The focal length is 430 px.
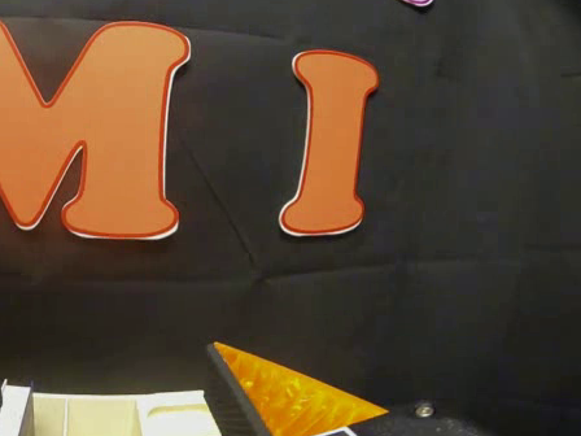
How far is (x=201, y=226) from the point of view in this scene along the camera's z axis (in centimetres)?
51.6

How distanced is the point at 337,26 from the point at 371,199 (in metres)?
0.289

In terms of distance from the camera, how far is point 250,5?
49.9 cm

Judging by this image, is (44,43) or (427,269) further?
(427,269)

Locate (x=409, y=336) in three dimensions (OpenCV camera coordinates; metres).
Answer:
(0.260, 0.257, 0.779)

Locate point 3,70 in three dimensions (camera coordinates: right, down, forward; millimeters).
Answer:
(-308, -190, 353)

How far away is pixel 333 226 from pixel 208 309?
0.721ft

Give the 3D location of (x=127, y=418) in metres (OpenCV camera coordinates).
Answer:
(-0.157, 0.273, 0.415)

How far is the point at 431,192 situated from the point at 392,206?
0.331 feet

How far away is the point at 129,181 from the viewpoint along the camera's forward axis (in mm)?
453

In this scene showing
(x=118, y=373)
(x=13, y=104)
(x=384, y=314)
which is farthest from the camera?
(x=384, y=314)

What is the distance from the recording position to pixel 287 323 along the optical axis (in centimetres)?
62.6

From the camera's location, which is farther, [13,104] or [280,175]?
[280,175]

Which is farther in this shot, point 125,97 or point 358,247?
point 358,247

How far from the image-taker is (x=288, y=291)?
60.8 cm

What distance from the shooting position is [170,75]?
44.7 cm

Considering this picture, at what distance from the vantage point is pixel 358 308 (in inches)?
27.04

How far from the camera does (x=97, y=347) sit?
0.512 metres

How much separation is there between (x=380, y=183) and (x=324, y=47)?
23.9 cm

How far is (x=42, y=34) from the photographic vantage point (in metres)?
0.371

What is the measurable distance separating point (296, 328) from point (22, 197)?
0.454 m

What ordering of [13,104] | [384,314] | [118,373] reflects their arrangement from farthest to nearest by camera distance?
[384,314], [118,373], [13,104]

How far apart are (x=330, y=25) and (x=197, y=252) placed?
1.353 ft
